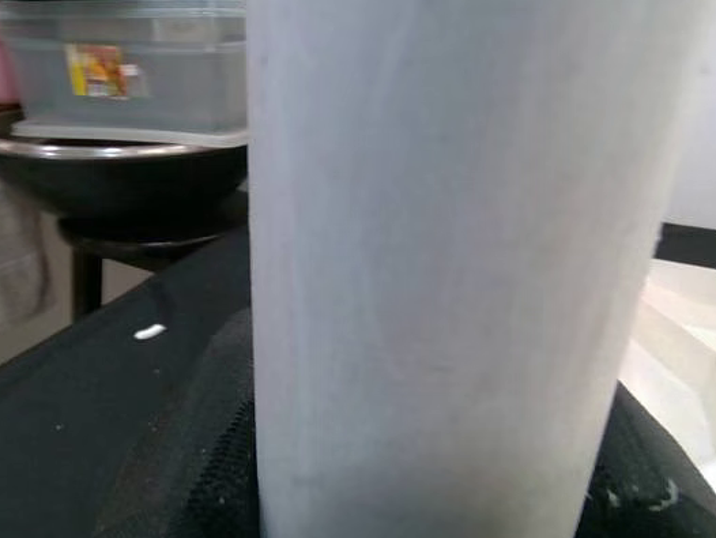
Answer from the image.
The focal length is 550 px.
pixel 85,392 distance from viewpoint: 0.306 m
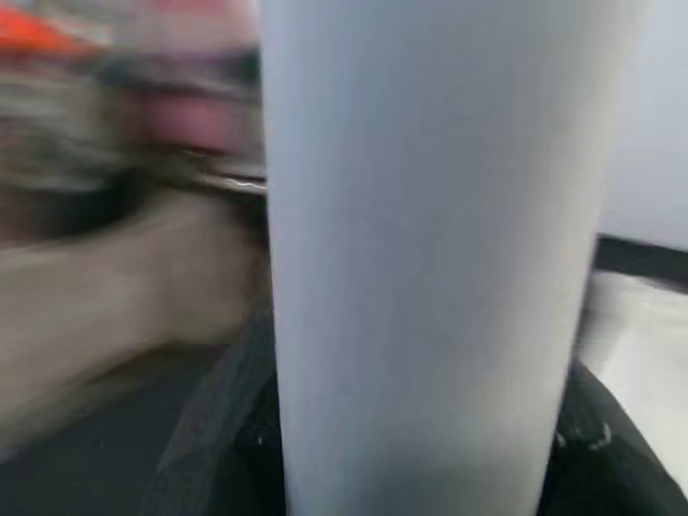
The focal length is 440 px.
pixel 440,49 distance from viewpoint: 0.043 m
